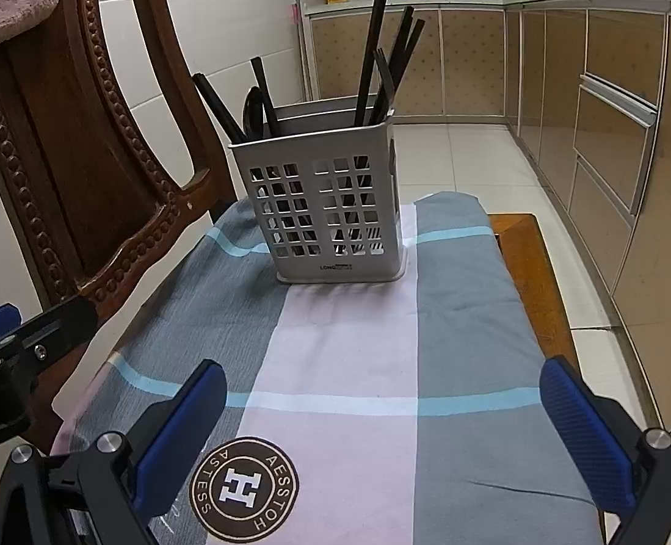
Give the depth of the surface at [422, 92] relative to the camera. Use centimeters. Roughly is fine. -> 201
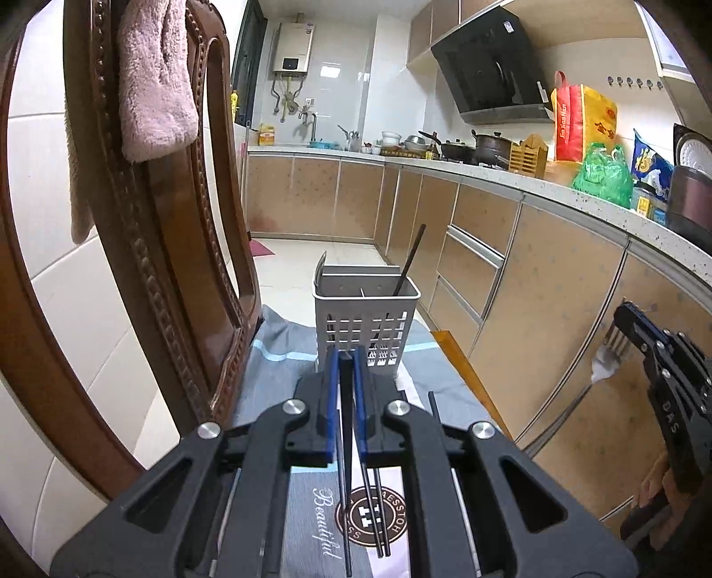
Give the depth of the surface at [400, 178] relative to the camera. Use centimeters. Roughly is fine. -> 179
